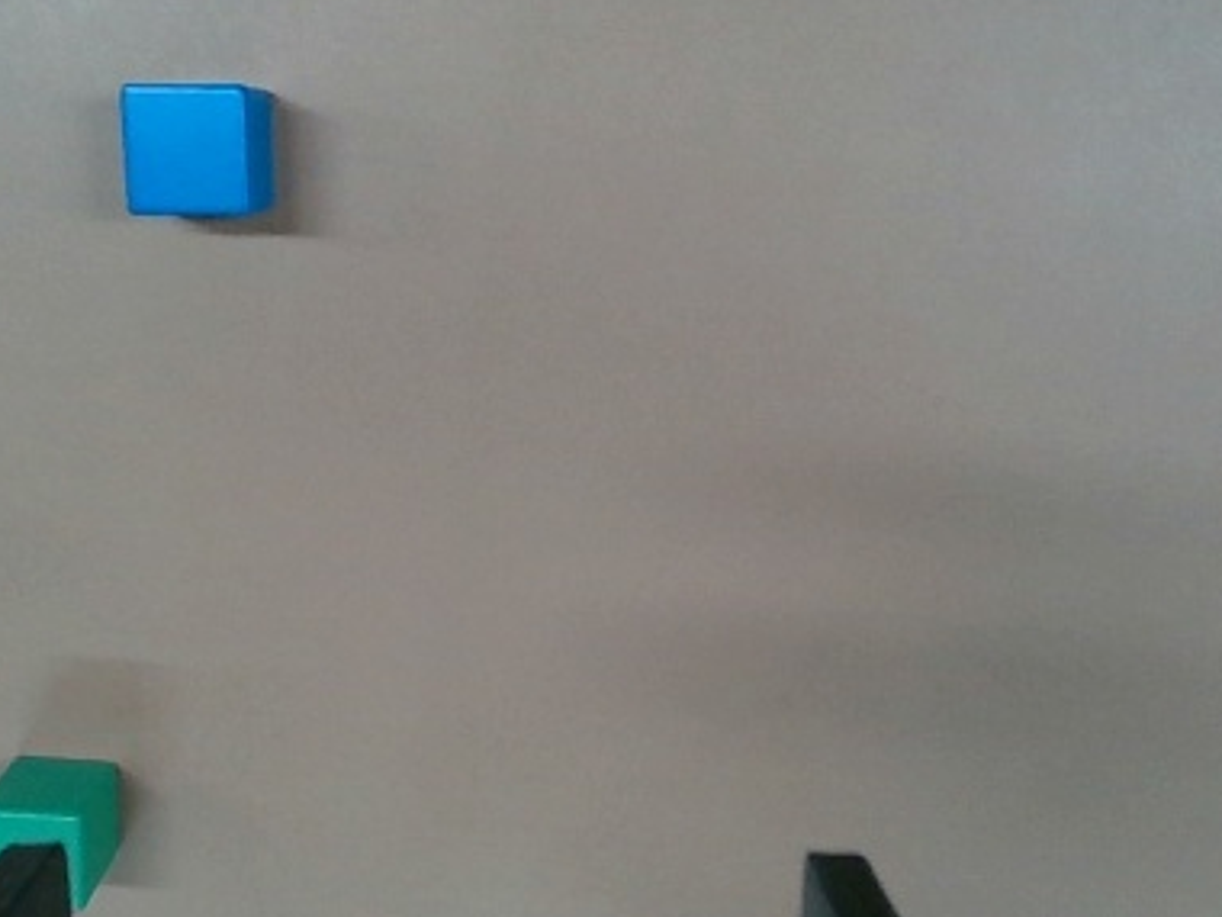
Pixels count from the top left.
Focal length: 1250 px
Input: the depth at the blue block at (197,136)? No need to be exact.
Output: Approximately 19 in.
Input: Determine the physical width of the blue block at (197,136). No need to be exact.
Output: Probably around 2 in.
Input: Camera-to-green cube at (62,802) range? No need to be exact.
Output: Roughly 22 in from the viewpoint.
